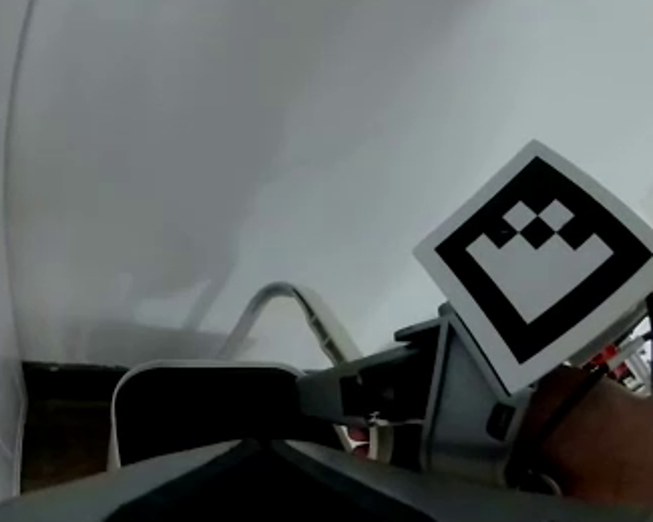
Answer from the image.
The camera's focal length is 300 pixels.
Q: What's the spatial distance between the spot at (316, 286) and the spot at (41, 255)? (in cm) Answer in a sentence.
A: The distance from the spot at (316, 286) to the spot at (41, 255) is 29.6 cm.
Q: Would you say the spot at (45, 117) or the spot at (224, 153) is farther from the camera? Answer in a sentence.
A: Between the spot at (45, 117) and the spot at (224, 153), the object deeper in the scene is the spot at (224, 153).
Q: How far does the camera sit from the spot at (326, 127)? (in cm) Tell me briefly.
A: The spot at (326, 127) sits 23.8 cm from the camera.
